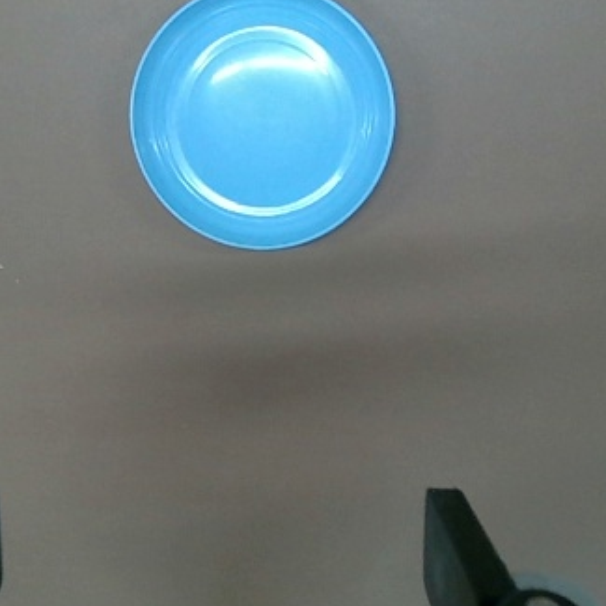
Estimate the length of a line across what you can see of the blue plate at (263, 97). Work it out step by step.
Actual size ≈ 19.6 cm
Edge pixels: (131, 115), (394, 115)
Size in the image = 394 − 131 = 263 px
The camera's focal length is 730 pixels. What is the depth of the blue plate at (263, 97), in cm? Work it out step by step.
Depth = focal length × actual size ÷ size in the image = 730 × 19.6 ÷ 263 = 54.4 cm
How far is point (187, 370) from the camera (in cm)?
59.9
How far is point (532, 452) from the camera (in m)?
0.591
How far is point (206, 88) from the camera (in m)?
0.550
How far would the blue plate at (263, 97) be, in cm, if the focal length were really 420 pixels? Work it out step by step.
Depth = focal length × actual size ÷ size in the image = 420 × 19.6 ÷ 263 = 31.3 cm
